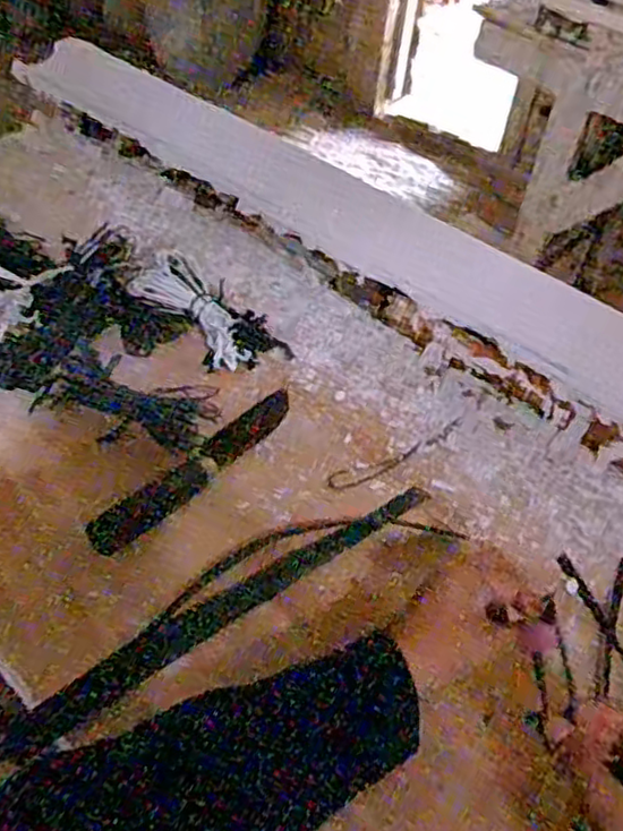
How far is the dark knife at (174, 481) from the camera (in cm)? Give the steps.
Edges: (91, 546), (289, 405)
Actual size across the line of sight: about 19.0 cm
Size in pixels = sqrt((289 - 91)^2 + (546 - 405)^2) = 243 px
Focal length: about 740 px
Depth = focal length * actual size / size in pixels = 740 * 19.0 / 243 = 57.9 cm
